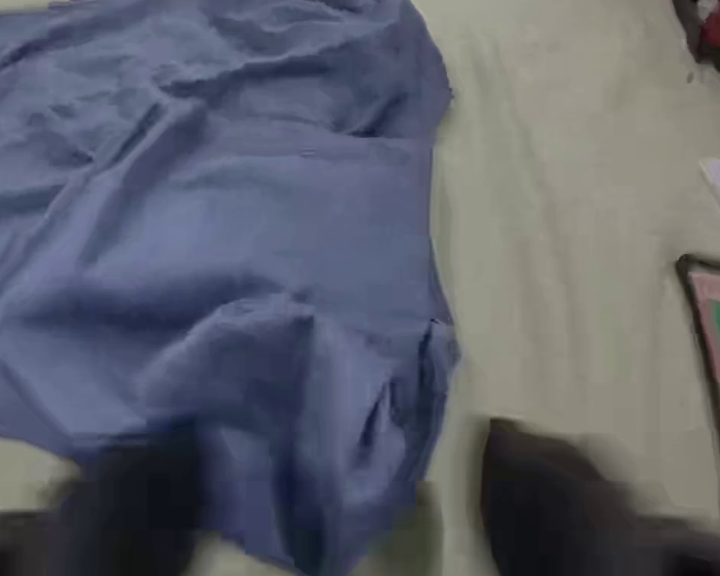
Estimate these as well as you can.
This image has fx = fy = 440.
- the spot at (253, 419) camera range: 14.6 centimeters
- depth to the spot at (113, 124): 21.2 centimeters
- the spot at (376, 219) depth estimate: 18.9 centimeters
- Euclidean the spot at (421, 548)–the spot at (438, 189): 16.9 centimeters
- depth reading for the spot at (157, 189): 18.8 centimeters
